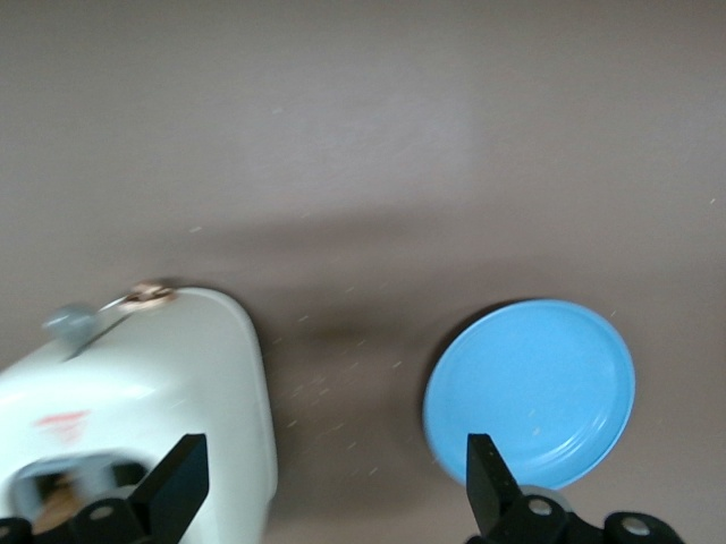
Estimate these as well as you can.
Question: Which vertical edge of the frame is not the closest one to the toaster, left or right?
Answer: Right

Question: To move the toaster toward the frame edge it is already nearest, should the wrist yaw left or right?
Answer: Right

